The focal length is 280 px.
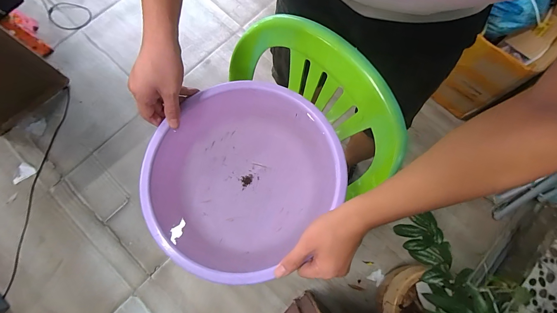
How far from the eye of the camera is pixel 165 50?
394 millimetres

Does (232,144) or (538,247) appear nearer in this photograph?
(232,144)

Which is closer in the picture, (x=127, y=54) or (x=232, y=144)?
(x=232, y=144)

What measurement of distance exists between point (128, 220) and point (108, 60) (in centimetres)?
82.0

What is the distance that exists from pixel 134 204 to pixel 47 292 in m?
0.450

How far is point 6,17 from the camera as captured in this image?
1210 mm

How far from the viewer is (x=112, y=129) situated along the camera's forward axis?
1282mm

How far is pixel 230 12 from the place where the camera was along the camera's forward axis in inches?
57.49

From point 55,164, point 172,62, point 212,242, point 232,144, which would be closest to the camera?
point 172,62

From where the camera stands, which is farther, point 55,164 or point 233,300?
point 55,164

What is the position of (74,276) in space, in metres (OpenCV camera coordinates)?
(-0.825, 0.486, 1.121)

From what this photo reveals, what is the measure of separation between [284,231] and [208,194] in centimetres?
15.1

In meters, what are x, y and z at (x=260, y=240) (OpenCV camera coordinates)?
(-0.030, 0.145, 0.476)

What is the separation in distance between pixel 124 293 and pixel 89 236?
0.911 feet

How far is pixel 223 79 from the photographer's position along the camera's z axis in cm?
142.7

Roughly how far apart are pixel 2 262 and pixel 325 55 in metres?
1.472

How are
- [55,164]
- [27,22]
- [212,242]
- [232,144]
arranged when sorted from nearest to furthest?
[212,242]
[232,144]
[55,164]
[27,22]

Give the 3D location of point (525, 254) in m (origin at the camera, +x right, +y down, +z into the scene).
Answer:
(1.039, 0.415, 1.168)

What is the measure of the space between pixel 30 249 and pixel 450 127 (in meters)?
1.881

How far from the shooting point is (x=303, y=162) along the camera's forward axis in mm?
505

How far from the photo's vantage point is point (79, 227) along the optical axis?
1.163 metres

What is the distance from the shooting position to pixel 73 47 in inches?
55.07

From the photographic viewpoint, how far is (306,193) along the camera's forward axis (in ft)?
1.612
